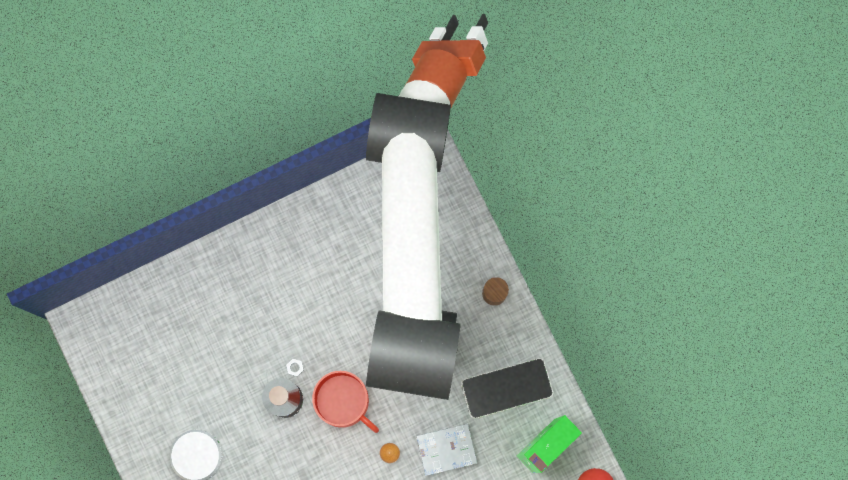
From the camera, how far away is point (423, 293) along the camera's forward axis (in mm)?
2021

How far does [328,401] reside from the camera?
2603mm

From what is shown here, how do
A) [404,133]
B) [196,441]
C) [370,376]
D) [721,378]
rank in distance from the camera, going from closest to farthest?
1. [370,376]
2. [404,133]
3. [196,441]
4. [721,378]

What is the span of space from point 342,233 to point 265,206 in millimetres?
139

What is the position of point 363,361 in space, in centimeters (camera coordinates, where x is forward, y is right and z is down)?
(261.8, -10.1, 20.4)

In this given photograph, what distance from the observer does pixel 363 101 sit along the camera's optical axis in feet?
10.914

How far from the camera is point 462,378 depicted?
2.615 m

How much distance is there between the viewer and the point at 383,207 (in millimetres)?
2137

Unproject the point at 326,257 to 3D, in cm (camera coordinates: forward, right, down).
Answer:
(264.3, -16.5, 3.0)

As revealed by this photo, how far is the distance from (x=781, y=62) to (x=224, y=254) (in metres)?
1.370

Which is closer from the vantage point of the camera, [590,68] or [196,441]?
[196,441]

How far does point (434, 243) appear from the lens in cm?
208.4

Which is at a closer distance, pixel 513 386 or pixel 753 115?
pixel 513 386

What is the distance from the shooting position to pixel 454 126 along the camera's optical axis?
3.320m

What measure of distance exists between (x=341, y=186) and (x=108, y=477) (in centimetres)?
94.3

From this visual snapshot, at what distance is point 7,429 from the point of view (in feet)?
10.560

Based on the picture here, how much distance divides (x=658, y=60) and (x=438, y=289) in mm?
1455
